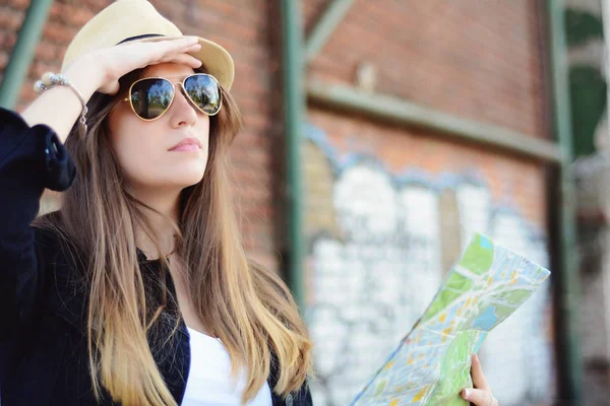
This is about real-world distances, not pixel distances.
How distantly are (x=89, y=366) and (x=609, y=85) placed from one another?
6936 mm

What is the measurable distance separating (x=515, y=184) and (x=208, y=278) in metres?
5.43

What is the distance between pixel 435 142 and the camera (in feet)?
18.4

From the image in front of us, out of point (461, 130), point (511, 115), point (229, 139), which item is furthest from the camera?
point (511, 115)

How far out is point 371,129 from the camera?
492 cm

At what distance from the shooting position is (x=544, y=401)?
263 inches

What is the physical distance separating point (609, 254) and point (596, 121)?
139 centimetres

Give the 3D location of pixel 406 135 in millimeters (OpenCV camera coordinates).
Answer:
(772, -516, 5281)

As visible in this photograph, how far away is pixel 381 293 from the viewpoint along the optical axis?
16.3ft

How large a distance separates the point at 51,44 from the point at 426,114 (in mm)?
3002

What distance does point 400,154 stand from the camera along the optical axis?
5.22 m

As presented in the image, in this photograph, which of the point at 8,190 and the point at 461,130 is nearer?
the point at 8,190

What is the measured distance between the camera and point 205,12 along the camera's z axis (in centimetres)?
369

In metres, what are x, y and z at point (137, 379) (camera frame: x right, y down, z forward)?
(-0.34, 0.36, 1.40)

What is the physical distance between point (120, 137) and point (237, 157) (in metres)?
2.11

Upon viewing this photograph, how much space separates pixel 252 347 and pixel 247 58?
2563 mm

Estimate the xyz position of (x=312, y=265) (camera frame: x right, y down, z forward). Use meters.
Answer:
(0.05, 0.39, 4.32)

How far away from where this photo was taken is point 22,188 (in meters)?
1.25

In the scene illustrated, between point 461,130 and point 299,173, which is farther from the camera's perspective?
point 461,130

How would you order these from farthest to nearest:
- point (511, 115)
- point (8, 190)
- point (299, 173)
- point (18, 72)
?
point (511, 115) → point (299, 173) → point (18, 72) → point (8, 190)

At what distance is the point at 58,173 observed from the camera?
1283 millimetres

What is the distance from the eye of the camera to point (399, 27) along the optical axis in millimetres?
5281
